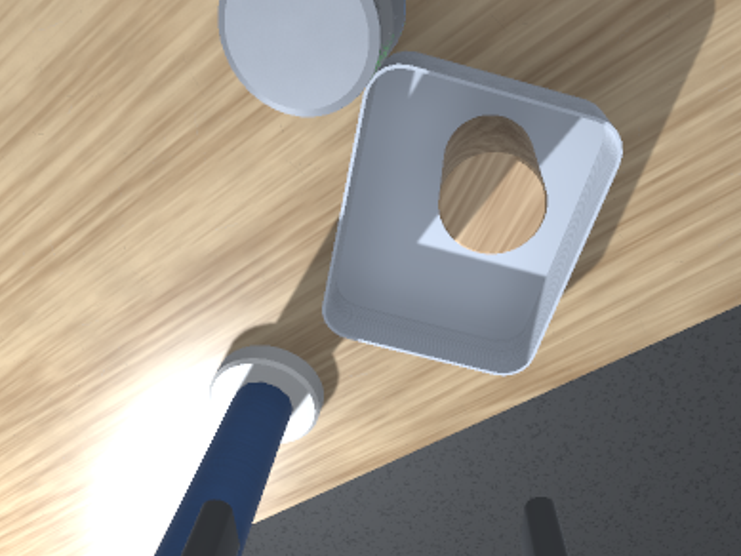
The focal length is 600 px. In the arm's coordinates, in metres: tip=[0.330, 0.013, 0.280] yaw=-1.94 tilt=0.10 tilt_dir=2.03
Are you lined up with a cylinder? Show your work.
Cylinder: pixel (492, 185)
Spot straight below the gripper: (438, 139)
Offset right in the picture ≈ 0.032 m
Offset up in the picture ≈ -0.002 m
Picture right, in the arm's axes = (cos(yaw), sin(yaw)) = (cos(-1.94), sin(-1.94)) = (-0.361, -0.933)
Picture up, in the arm's axes = (-sin(yaw), cos(yaw)) = (0.933, -0.361)
Move = offset right * picture right + offset up * picture up = 0.032 * (-0.361, -0.933) + (-0.002) * (0.933, -0.361) = (-0.013, -0.029) m
Goal = tip + move = (0.330, 0.013) + (-0.013, -0.029) = (0.317, -0.016) m
Distance to move = sqrt((-0.013)^2 + (-0.029)^2) = 0.032 m
Lined up (within 0.02 m)? 0.032 >= 0.02, so no
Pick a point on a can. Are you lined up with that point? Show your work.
Can: pixel (309, 21)
Spot straight below the gripper: (438, 139)
Offset right in the picture ≈ -0.046 m
Offset up in the picture ≈ 0.080 m
Picture right, in the arm's axes = (cos(yaw), sin(yaw)) = (cos(-1.94), sin(-1.94)) = (-0.361, -0.933)
Picture up, in the arm's axes = (-sin(yaw), cos(yaw)) = (0.933, -0.361)
Move = offset right * picture right + offset up * picture up = -0.046 * (-0.361, -0.933) + 0.080 * (0.933, -0.361) = (0.091, 0.014) m
Goal = tip + move = (0.330, 0.013) + (0.091, 0.014) = (0.421, 0.027) m
Distance to move = sqrt(0.091^2 + 0.014^2) = 0.092 m
Lined up (within 0.02 m)? 0.092 >= 0.02, so no
